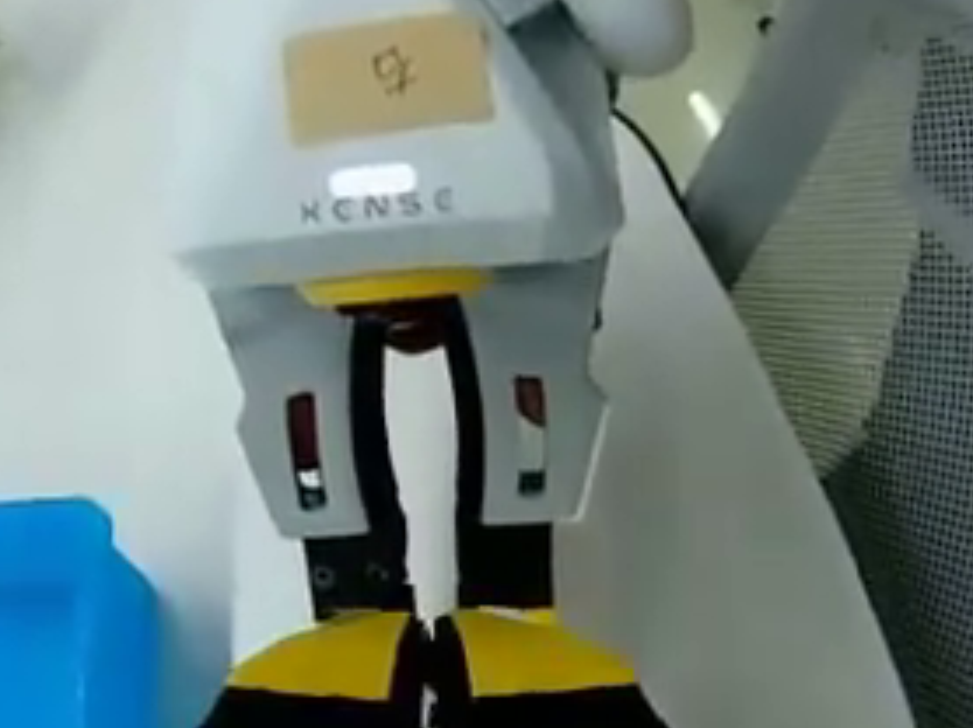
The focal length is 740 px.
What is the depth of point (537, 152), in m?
0.088
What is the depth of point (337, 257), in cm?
9.1
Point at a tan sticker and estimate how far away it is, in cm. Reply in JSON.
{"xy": [414, 68], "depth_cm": 8.8}
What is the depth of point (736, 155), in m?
0.311
